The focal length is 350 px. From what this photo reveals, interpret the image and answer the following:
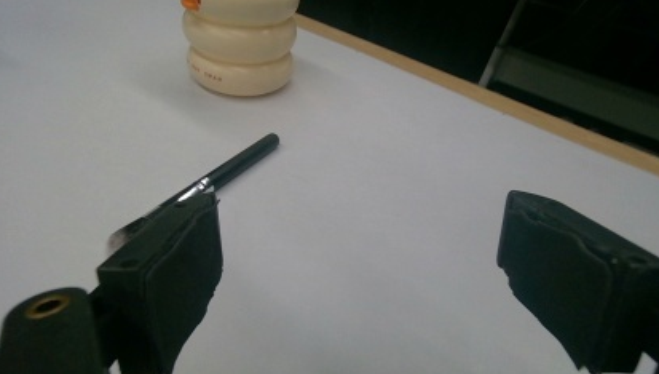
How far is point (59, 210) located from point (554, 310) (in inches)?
9.79

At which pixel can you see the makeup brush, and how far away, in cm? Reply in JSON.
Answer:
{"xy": [224, 171], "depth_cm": 24.0}

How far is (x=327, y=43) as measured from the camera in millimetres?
469

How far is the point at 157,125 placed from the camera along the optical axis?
28.1 cm

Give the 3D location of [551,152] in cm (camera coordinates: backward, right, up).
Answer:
(-34.0, 21.9, 3.4)

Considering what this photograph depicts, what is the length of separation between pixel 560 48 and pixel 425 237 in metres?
1.58

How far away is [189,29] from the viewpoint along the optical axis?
29.7 centimetres

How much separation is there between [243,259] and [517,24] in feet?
5.33

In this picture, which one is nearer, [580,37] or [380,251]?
[380,251]

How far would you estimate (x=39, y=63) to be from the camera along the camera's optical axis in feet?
1.06

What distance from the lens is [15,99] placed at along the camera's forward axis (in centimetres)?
27.8

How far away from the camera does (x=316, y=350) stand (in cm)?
16.9

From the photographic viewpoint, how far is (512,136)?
352mm

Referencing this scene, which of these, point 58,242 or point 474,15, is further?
point 474,15

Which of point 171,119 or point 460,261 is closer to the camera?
point 460,261

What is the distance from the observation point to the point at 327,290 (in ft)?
0.64

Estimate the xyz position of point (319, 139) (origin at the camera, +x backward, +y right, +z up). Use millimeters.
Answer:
(-300, -8, 41)

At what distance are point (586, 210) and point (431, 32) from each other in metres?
1.49
